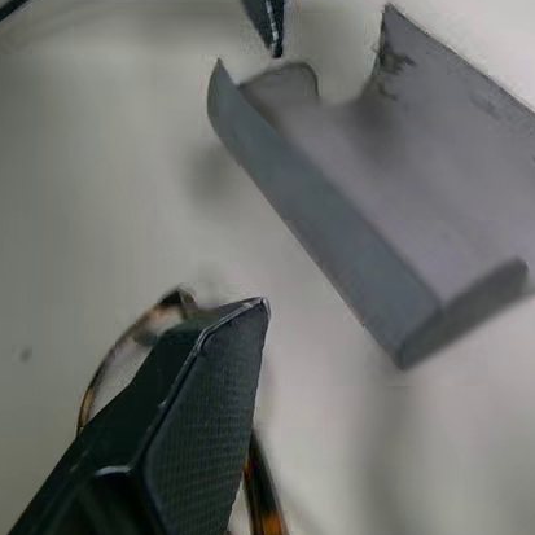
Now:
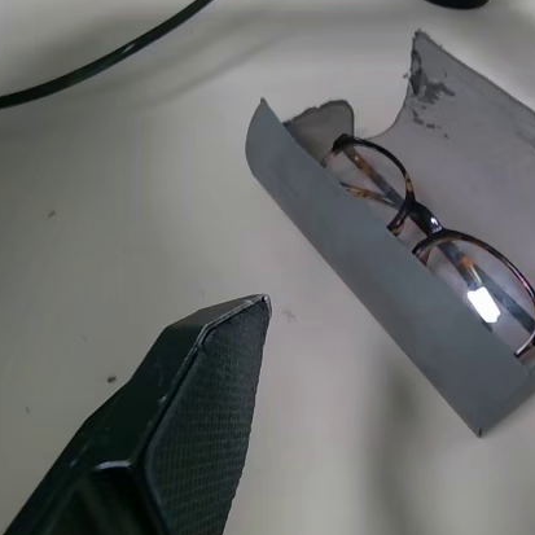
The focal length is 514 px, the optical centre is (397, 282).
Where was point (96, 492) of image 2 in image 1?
on the gripper
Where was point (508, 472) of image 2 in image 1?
[444, 417]
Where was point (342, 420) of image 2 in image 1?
[278, 378]
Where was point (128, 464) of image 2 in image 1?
on the gripper
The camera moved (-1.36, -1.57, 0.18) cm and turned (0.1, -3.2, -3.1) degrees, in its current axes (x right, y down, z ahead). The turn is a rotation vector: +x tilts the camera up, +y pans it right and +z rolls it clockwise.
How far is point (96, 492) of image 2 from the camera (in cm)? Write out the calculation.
In image 1: it moves with the camera, so can't triangulate
Depth by eye ≈ 5.4 cm
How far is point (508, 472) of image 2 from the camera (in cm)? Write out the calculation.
In image 1: (444, 417)
Lens distortion: small
Corrected for the turn = (444, 417) rotated by (-0.1, 3.2, 3.1) degrees = (466, 422)
Shift in y = 422 - 472 = -50 px
Pixels from centre = 422 - 282 = 140 px
Depth = (focal length × move down - pixels from centre × move ahead) / shift = (514 × (-1.57) - 140 × 0.18) / (-50) = (-806.98 - 25.2) / (-50) = -832.18 / (-50) = 16.6 cm
